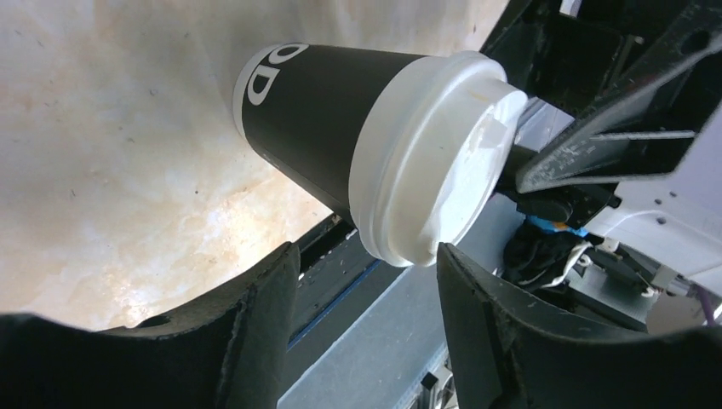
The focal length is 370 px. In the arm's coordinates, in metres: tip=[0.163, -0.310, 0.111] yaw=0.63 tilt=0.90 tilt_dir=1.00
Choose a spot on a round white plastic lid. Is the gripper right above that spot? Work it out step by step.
Round white plastic lid: at (434, 142)
Spot straight below the gripper: (229, 174)
Gap right in the picture ≈ 0.006 m
Gap up in the picture ≈ 0.052 m
Picture right, in the arm's axes = (cos(yaw), sin(yaw)) = (cos(0.63), sin(0.63)) = (0.808, 0.589)
Picture up, in the arm's axes = (-sin(yaw), cos(yaw)) = (-0.589, 0.808)
Move = gap right * picture right + gap up * picture up = 0.006 * (0.808, 0.589) + 0.052 * (-0.589, 0.808) = (-0.026, 0.046) m
New position = tip + move = (0.163, -0.310) + (-0.026, 0.046) = (0.137, -0.264) m
Distance to move = sqrt((-0.026)^2 + 0.046^2) = 0.053 m
Lined up (within 0.02 m)? 0.053 >= 0.02, so no
